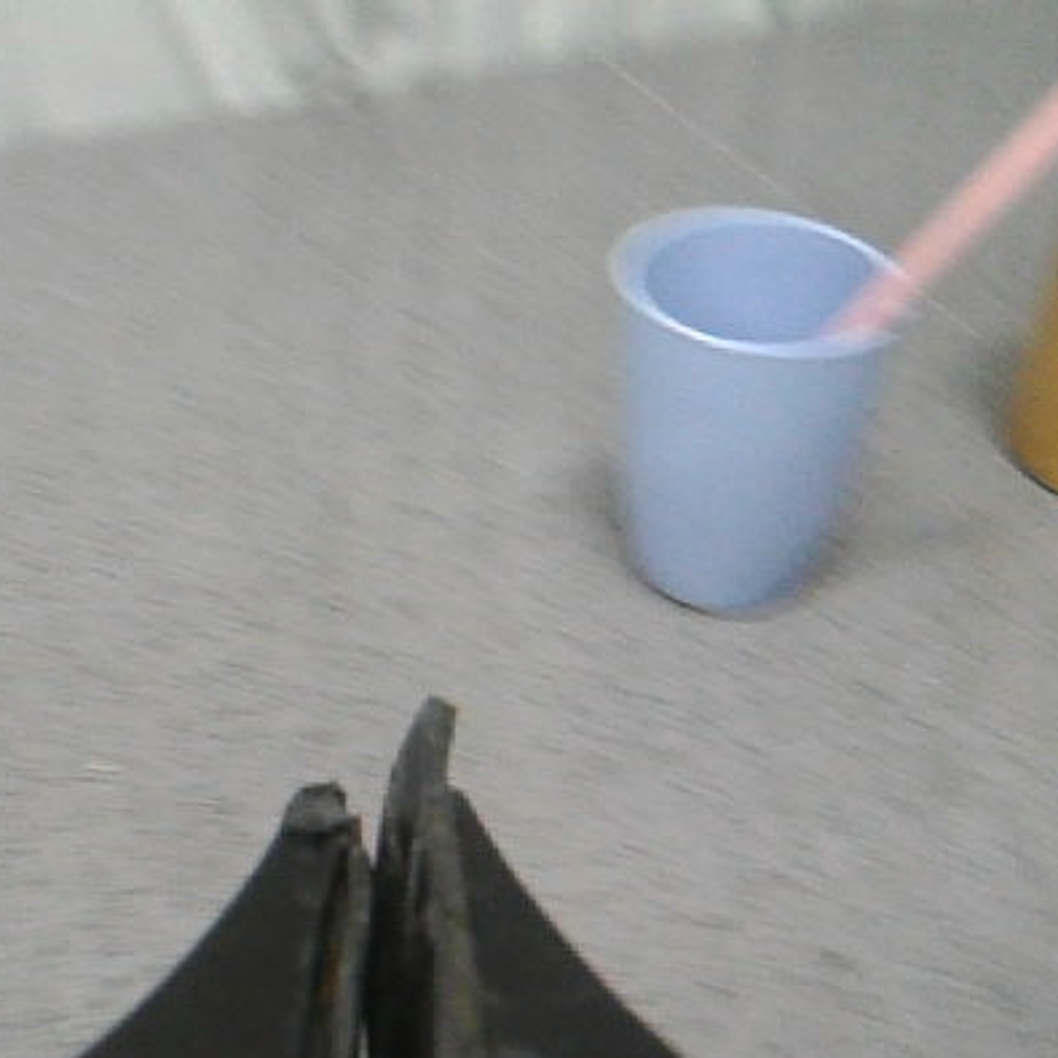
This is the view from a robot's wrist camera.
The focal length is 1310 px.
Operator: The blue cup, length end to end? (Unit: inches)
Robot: roughly 4.8 inches
